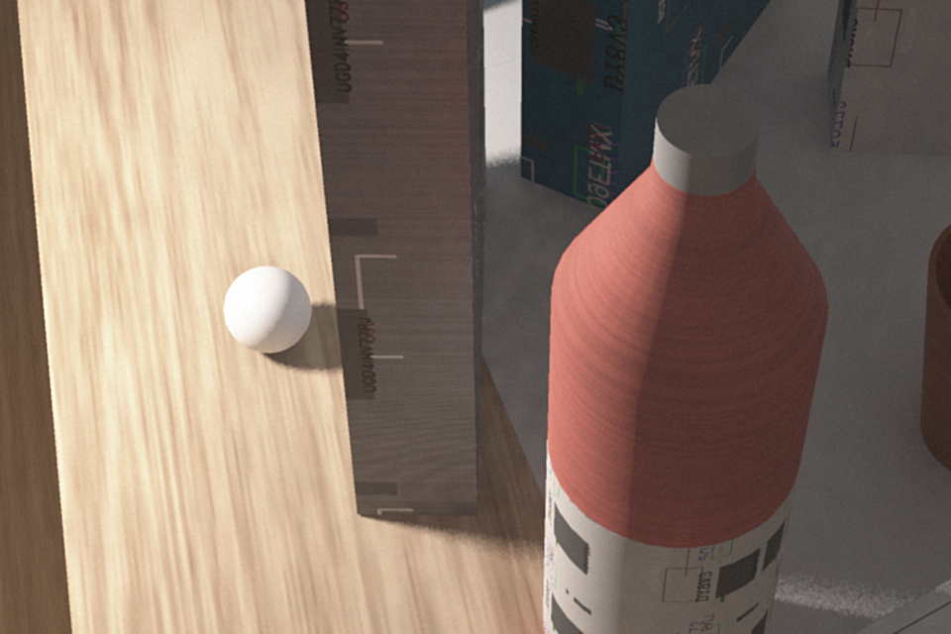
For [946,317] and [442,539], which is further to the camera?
[442,539]

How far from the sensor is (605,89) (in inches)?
35.94

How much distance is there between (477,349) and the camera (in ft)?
2.773

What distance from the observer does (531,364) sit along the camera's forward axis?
35.93 inches

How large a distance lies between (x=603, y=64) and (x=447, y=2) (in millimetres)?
275

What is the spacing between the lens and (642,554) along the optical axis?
0.669 m

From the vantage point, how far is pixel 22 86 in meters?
2.206

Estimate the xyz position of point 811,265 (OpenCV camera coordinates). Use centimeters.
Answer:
(10.6, -1.6, 62.5)

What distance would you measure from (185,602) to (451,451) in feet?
0.425

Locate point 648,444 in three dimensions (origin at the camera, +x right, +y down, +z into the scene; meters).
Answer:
(0.054, 0.040, 0.622)

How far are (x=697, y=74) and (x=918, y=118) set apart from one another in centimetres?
11.2

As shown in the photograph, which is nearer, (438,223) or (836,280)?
(438,223)

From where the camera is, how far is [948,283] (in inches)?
33.31

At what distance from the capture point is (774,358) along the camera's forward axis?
604mm

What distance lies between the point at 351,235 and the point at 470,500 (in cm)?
17.3

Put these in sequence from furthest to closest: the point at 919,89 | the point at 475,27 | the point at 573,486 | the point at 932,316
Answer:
the point at 919,89
the point at 932,316
the point at 475,27
the point at 573,486

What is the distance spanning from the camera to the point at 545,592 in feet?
2.480
